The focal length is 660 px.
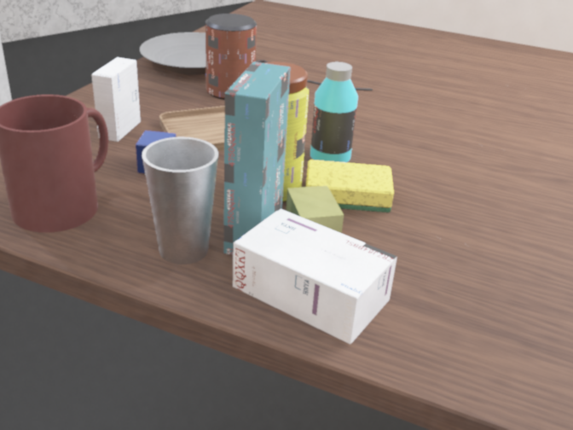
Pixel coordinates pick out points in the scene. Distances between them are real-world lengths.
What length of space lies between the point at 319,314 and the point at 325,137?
30.6cm

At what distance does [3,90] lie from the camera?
258.6 centimetres

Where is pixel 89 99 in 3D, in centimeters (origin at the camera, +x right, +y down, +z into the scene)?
(-28.8, -16.9, 96.0)

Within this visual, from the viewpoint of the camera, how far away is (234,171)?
0.606 metres

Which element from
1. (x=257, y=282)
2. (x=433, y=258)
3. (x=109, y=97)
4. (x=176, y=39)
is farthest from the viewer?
(x=176, y=39)

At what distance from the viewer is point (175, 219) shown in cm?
60.6

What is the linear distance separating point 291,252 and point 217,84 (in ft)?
1.518

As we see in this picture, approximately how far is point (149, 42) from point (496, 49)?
643 mm

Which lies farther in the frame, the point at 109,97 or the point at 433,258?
the point at 109,97

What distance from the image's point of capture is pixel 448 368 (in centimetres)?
54.3

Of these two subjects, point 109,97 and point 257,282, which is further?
point 109,97

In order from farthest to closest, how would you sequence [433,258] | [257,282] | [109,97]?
[109,97]
[433,258]
[257,282]

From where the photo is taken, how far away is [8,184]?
0.655m

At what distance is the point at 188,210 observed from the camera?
60.1cm

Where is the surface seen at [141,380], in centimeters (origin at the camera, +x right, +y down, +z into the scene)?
(-35.0, 40.0, 159.4)

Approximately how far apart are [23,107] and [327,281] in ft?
1.221

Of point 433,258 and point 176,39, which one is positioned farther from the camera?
point 176,39

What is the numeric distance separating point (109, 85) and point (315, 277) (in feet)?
1.353

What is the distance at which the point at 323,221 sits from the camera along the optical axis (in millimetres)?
676

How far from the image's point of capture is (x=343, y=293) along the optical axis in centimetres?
53.9

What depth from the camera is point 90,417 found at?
149.1 cm

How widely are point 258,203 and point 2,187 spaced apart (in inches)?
12.66

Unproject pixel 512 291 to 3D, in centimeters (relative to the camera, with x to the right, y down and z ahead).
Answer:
(21.5, 7.3, 63.4)
